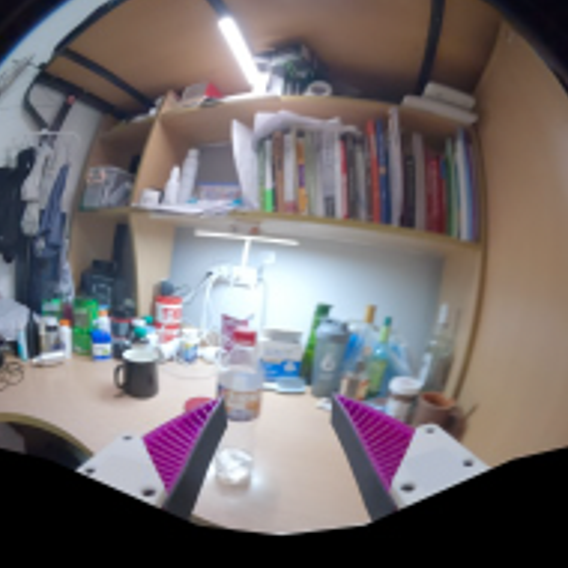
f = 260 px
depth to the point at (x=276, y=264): 102.4 cm.
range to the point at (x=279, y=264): 102.2 cm.
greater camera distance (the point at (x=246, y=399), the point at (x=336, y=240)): The point at (x=336, y=240).
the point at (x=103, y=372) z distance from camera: 56.1 cm.
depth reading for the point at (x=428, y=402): 54.1 cm.
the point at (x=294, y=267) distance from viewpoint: 101.4 cm.
